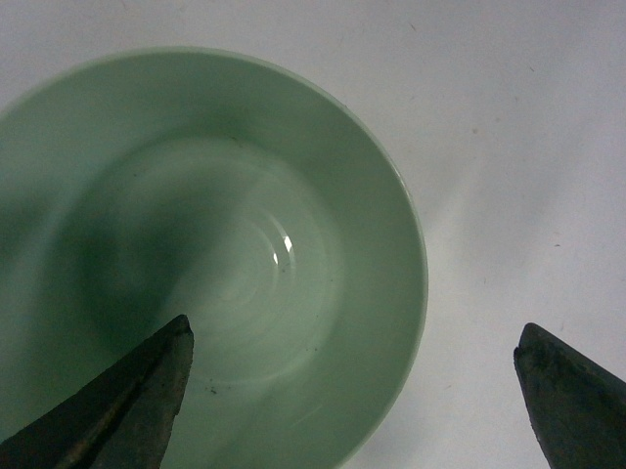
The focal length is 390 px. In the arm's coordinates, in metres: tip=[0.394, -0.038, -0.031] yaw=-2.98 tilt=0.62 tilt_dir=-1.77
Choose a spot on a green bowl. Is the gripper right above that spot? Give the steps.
Green bowl: at (216, 253)
Where the gripper would land: (316, 310)
Error right in the picture ≈ -0.035 m
Error up in the picture ≈ 0.020 m
Picture right, in the arm's axes = (cos(yaw), sin(yaw)) = (cos(-2.98), sin(-2.98)) = (-0.987, -0.161)
Picture up, in the arm's axes = (-sin(yaw), cos(yaw)) = (0.161, -0.987)
Move = error right × picture right + error up × picture up = -0.035 × (-0.987, -0.161) + 0.020 × (0.161, -0.987) = (0.038, -0.014) m
Target = tip + move = (0.394, -0.038) + (0.038, -0.014) = (0.432, -0.052) m
Distance to move = √(0.038² + (-0.014)²) = 0.040 m
Lined up (within 0.02 m)? 0.040 ≥ 0.02, so no
